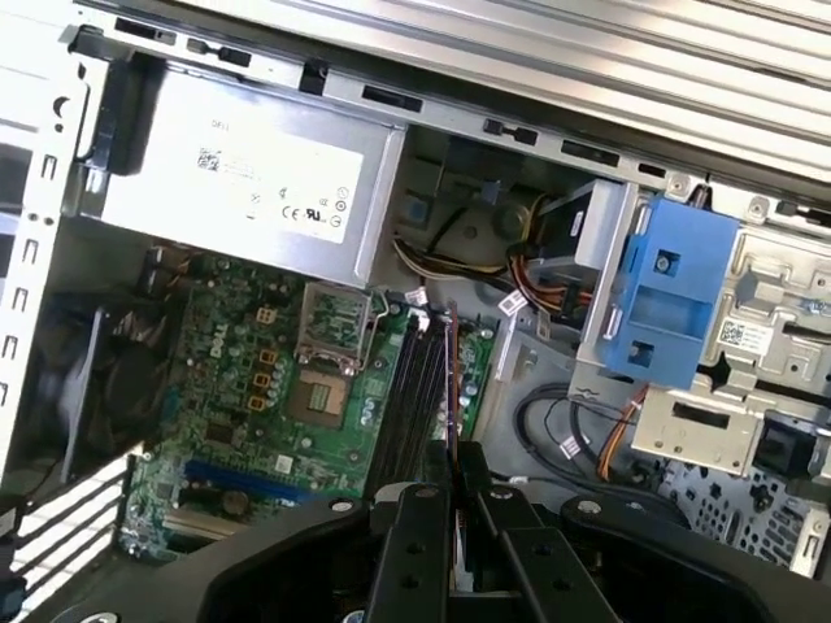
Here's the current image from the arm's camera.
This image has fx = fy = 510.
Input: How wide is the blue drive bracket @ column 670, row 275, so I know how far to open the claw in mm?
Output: 45 millimeters
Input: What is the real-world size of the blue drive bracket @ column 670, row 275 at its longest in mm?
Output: 82 millimeters
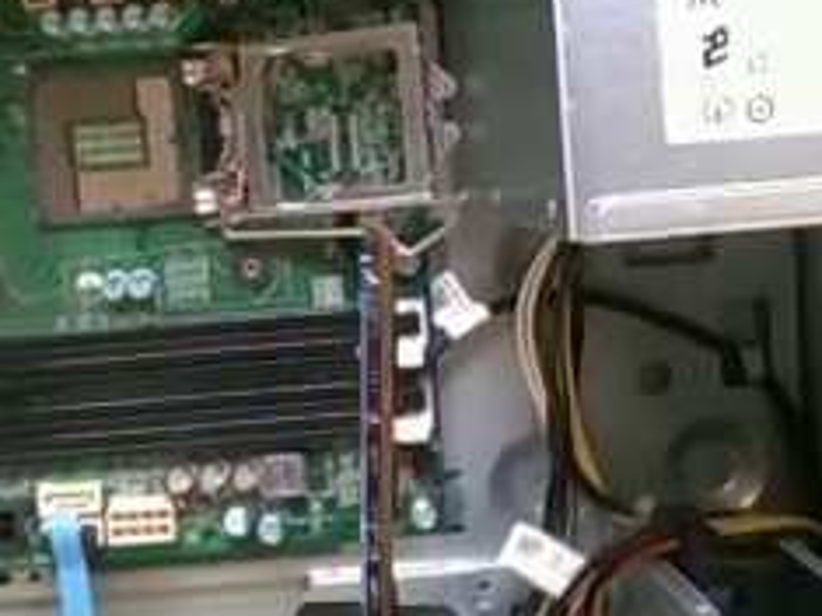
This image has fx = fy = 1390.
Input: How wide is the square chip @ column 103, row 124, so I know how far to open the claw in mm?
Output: 41 millimeters
